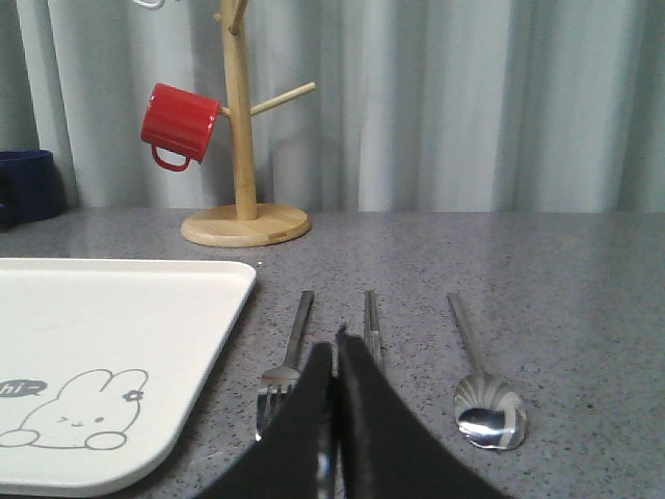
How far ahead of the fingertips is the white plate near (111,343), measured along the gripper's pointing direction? 20.8 cm
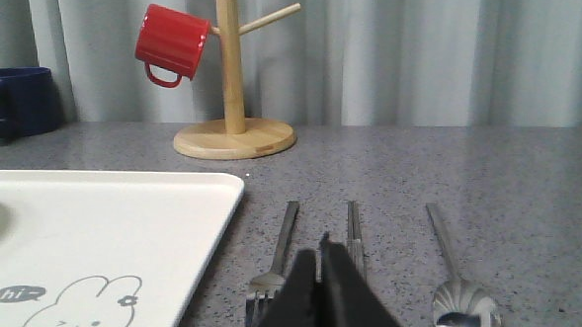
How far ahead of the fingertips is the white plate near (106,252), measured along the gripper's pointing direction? 20.6 cm
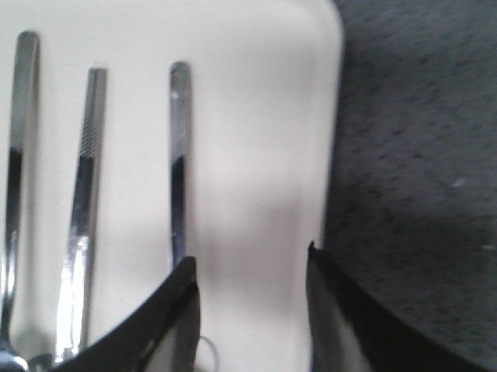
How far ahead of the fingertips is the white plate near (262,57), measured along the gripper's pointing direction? 8.6 cm
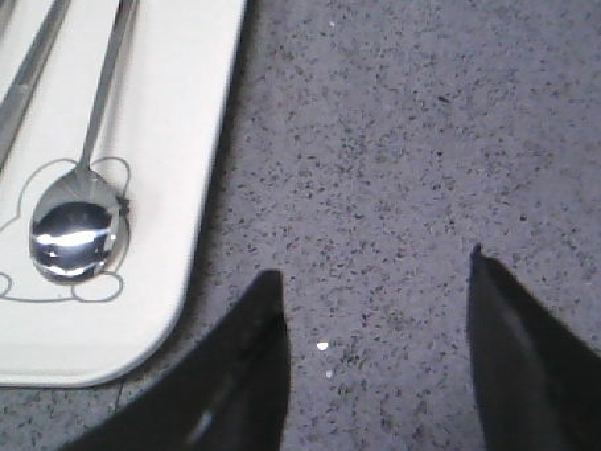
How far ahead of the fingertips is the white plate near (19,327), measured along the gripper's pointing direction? 11.3 cm
